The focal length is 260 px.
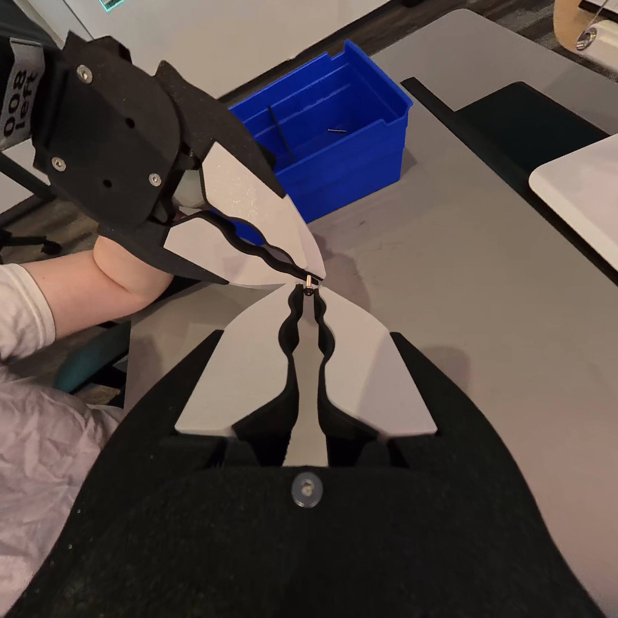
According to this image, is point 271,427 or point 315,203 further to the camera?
point 315,203

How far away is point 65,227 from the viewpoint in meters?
2.236

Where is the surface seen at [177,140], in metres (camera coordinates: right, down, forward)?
(-0.061, -0.078, 0.120)

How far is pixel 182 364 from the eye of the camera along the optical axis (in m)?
0.079

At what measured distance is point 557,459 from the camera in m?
0.206

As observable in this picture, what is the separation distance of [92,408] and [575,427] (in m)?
0.610

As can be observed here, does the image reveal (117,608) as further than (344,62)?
No

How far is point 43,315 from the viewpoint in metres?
0.312

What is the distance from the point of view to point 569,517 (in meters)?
0.191

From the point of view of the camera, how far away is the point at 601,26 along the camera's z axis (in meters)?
0.185

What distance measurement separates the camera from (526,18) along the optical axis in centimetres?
154.2

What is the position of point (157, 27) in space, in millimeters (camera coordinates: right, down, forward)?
(-1072, -1995, 1839)

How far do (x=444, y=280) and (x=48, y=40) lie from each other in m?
0.329

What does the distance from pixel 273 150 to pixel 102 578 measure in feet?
1.786

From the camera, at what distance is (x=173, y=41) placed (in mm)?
1913

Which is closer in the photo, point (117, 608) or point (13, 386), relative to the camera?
point (117, 608)

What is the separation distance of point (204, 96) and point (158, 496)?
147mm

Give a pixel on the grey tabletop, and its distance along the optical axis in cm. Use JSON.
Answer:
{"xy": [468, 301], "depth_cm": 27.7}
